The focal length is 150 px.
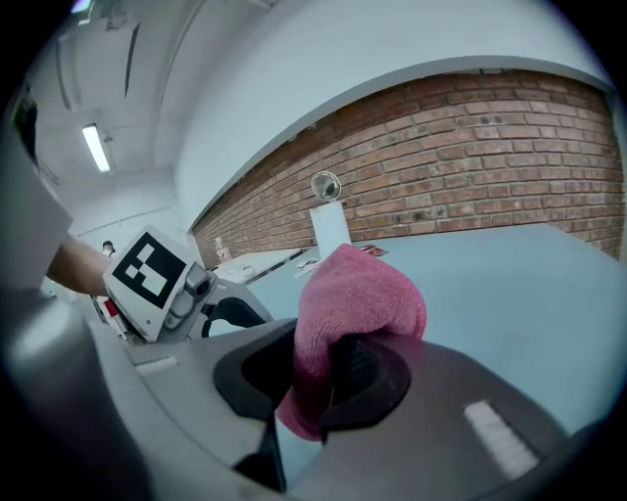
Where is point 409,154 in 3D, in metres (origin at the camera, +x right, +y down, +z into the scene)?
(0.392, -0.388, 0.497)

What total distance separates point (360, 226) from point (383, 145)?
1.308ft

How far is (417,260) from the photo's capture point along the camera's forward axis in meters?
0.38

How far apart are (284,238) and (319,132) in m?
0.73

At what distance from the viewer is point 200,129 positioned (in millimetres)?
1221

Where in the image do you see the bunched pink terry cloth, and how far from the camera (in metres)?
(354,302), 0.076 metres

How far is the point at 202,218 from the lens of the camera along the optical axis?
221.2 centimetres

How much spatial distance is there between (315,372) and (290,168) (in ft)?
3.24

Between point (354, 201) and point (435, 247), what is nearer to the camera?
point (435, 247)

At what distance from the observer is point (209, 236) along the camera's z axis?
7.255 ft

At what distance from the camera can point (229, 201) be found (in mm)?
1432

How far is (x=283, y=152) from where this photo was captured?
0.85 m

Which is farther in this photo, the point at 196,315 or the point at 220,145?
the point at 220,145

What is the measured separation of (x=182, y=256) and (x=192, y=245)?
13.623ft

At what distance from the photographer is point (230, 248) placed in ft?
5.75

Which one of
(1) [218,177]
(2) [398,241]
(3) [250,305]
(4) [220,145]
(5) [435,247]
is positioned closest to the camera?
(3) [250,305]

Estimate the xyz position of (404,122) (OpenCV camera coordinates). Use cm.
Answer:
(37.2, -52.6, 46.0)

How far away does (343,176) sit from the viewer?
0.70 metres
